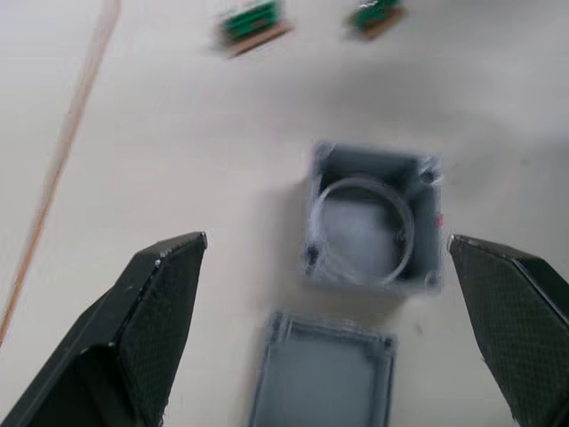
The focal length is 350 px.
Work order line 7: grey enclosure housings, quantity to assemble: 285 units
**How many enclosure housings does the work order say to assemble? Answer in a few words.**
285 units

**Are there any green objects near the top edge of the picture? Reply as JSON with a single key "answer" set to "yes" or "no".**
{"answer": "yes"}

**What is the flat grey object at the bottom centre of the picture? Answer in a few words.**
A grey rectangular lid

**Depth check: is the box near (x=374, y=226) in front of point (x=485, y=326) from the camera's point of view? Yes or no?**
No.

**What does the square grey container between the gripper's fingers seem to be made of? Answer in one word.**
Plastic

